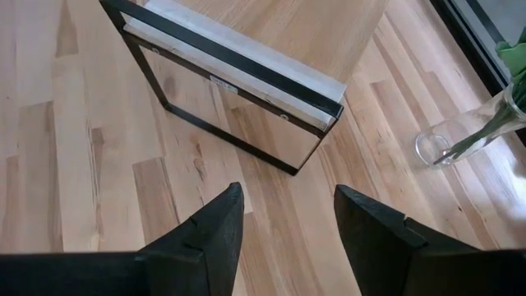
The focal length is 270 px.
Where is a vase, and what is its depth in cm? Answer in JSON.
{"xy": [454, 139], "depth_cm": 35.2}
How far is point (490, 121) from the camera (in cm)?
27.4
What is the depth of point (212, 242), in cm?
6.2
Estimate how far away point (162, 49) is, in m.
0.231
